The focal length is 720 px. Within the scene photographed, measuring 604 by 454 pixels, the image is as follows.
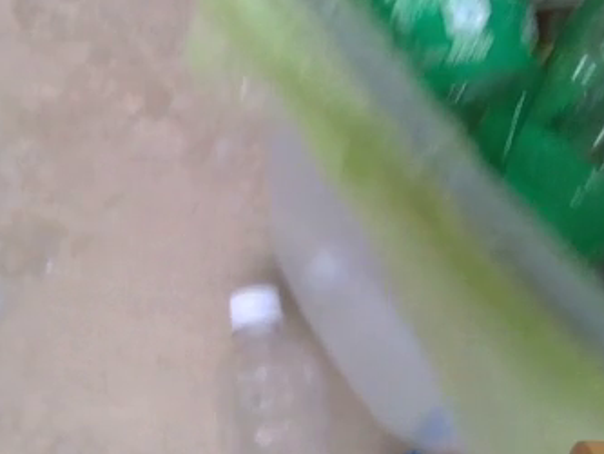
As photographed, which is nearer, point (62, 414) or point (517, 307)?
point (517, 307)

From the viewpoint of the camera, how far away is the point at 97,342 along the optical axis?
43.8 centimetres

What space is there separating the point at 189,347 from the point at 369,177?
30.3 centimetres

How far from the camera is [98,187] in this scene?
480mm

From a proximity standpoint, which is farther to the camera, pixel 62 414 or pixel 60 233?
pixel 60 233

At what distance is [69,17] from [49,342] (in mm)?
254

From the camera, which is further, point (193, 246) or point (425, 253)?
point (193, 246)

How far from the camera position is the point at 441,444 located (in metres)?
0.371

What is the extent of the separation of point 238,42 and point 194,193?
30.7 centimetres

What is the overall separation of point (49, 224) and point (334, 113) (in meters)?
0.349

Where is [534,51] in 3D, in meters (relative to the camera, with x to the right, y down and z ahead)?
(0.067, -0.051, 0.210)

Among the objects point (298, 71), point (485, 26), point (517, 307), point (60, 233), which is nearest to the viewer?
point (517, 307)

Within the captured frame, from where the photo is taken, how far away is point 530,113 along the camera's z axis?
220 millimetres

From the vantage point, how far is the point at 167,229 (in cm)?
47.2

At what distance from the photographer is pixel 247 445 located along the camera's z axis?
16.58 inches

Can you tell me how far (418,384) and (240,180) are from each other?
228 millimetres

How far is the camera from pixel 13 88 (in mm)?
508

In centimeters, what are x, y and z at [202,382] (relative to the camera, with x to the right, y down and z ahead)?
(-6.1, 9.4, 43.3)

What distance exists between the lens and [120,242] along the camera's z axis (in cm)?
46.6

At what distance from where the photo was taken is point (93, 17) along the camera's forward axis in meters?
0.538

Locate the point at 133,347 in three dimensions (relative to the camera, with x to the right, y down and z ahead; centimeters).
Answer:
(-10.5, 7.5, 43.9)

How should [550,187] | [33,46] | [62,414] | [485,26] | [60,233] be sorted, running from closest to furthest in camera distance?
[485,26] → [550,187] → [62,414] → [60,233] → [33,46]

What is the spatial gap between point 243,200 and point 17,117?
17.5 centimetres
